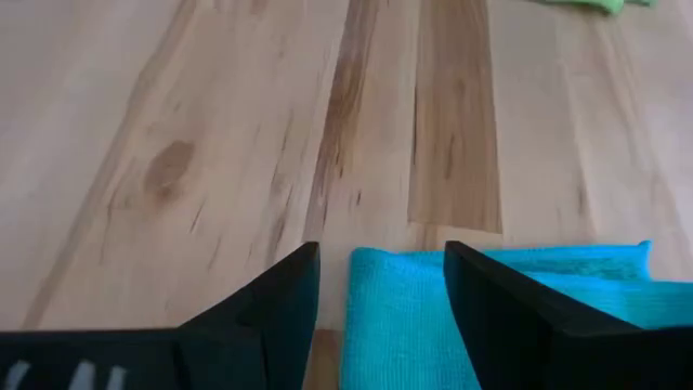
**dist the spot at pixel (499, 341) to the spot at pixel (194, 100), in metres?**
Estimated: 0.169 metres.

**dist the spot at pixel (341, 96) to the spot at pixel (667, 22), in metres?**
Estimated: 0.220 metres.

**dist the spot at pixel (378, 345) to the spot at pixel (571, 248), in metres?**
Estimated: 0.094 metres.

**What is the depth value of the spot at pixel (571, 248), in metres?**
The spot at pixel (571, 248) sits about 0.151 metres away.

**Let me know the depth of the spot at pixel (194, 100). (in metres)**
The depth is 0.174 metres.

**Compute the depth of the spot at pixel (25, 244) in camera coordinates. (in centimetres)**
That's 13.9 centimetres.

